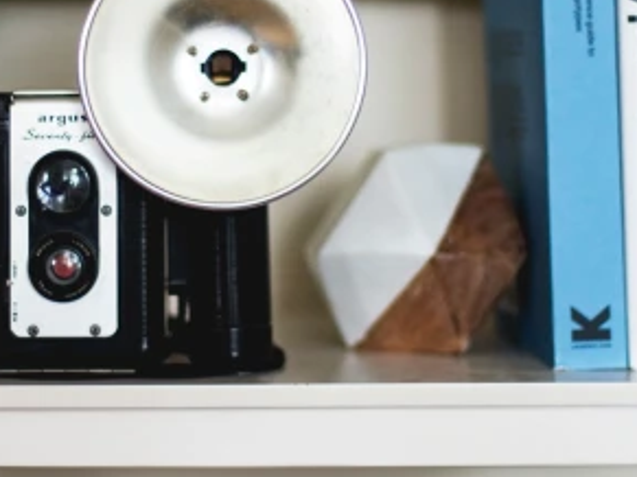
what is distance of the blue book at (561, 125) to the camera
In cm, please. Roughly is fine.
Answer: roughly 104 centimetres
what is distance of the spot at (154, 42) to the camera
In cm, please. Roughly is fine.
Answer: roughly 102 centimetres
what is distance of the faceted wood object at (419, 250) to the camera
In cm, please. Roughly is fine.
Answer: roughly 109 centimetres
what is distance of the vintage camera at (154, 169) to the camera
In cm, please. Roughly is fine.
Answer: roughly 101 centimetres
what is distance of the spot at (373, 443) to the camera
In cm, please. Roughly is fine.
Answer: roughly 100 centimetres
